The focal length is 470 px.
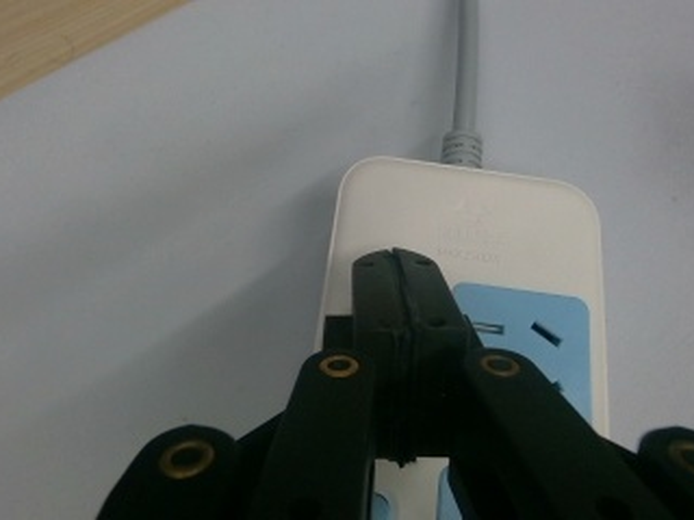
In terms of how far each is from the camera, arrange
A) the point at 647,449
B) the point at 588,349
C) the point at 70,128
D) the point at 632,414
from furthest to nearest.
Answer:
the point at 70,128
the point at 632,414
the point at 588,349
the point at 647,449

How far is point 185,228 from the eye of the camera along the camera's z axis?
5.85 inches

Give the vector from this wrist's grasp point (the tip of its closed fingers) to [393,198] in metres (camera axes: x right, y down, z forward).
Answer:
(0.002, -0.024, 0.009)

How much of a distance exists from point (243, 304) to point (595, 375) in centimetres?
9.6

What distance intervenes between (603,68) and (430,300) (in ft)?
0.474

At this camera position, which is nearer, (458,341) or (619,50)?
(458,341)

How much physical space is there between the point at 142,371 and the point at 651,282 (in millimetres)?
159

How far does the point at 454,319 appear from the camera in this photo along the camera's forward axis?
7.9cm

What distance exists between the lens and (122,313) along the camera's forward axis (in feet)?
0.458

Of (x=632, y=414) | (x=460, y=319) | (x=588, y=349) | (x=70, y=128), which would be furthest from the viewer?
(x=70, y=128)

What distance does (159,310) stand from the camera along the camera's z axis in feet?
0.460

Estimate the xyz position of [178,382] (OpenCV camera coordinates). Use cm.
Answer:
(-4.8, 3.5, 13.4)

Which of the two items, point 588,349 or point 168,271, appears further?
point 168,271

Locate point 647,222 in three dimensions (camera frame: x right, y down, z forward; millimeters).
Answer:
(100, -13, 156)

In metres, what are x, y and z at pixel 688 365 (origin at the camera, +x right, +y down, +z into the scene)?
(0.104, 0.032, 0.142)

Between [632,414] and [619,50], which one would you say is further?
[619,50]

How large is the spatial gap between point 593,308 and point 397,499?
0.222 feet

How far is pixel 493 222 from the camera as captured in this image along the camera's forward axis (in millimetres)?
121

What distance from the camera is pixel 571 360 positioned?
0.111m

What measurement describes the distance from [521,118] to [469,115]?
2.6 centimetres

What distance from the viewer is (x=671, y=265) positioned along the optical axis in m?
0.151

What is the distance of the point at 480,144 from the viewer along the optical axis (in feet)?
0.462

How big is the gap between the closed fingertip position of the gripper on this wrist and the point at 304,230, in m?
0.046

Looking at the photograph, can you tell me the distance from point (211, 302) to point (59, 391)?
0.048 metres

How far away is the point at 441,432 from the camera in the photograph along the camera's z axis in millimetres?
80

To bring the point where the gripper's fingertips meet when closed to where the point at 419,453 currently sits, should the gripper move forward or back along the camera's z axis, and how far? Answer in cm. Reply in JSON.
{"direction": "back", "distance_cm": 3.3}

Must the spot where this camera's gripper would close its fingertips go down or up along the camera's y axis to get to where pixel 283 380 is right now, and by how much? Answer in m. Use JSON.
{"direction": "down", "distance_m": 0.027}
